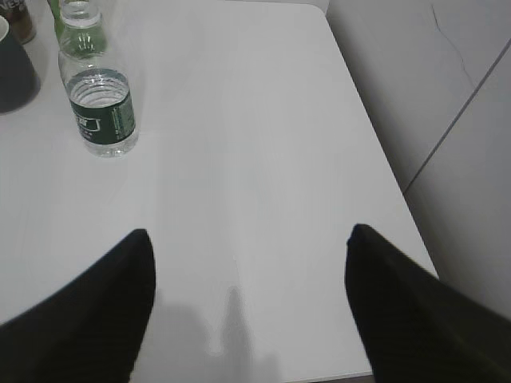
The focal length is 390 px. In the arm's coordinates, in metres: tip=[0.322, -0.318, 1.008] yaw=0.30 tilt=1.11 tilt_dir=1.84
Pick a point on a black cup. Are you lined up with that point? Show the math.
Black cup: at (18, 76)
Where the gripper would land if lowered vertically: below the picture
Error right in the picture ~ -0.249 m
Error up in the picture ~ 0.322 m
Picture right, in the arm's axes = (cos(yaw), sin(yaw)) = (cos(0.30), sin(0.30)) = (0.955, 0.296)
Picture up, in the arm's axes = (-sin(yaw), cos(yaw)) = (-0.296, 0.955)
Move = error right * picture right + error up * picture up = -0.249 * (0.955, 0.296) + 0.322 * (-0.296, 0.955) = (-0.333, 0.234) m
New position = tip + move = (0.322, -0.318) + (-0.333, 0.234) = (-0.011, -0.084) m
Length of the move = sqrt((-0.333)**2 + 0.234**2) = 0.407 m
Lined up (within 0.02 m)? 0.407 >= 0.02, so no
